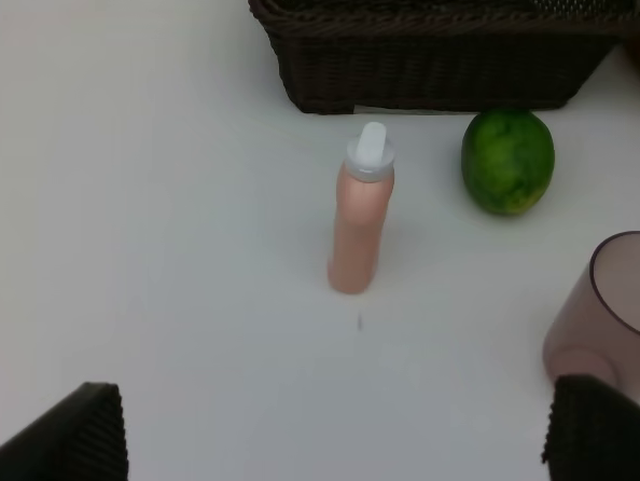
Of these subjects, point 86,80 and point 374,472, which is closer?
point 374,472

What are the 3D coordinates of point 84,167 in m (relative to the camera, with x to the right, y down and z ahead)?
(-0.173, -0.053, 0.483)

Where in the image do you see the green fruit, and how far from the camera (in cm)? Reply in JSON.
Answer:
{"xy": [506, 160], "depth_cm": 44.2}

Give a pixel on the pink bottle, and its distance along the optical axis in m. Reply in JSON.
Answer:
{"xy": [358, 215], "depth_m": 0.367}

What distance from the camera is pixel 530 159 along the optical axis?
0.442 m

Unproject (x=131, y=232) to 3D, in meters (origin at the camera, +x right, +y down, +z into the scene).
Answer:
(-0.130, -0.006, 0.452)

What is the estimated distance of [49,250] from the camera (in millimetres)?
439

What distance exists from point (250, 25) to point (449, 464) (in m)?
0.414

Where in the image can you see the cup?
[614,312]

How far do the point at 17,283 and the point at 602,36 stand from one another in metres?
0.433

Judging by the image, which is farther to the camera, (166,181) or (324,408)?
(166,181)

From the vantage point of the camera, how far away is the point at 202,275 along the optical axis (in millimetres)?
435

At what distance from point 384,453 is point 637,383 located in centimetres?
14.0

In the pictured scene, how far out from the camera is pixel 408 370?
405 millimetres

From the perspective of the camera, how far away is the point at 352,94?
1.697ft

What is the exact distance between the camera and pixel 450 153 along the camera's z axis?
1.696 feet

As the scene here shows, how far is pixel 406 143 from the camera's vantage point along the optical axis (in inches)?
20.48

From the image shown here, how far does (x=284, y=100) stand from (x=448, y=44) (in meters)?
0.141

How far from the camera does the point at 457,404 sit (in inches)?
15.49
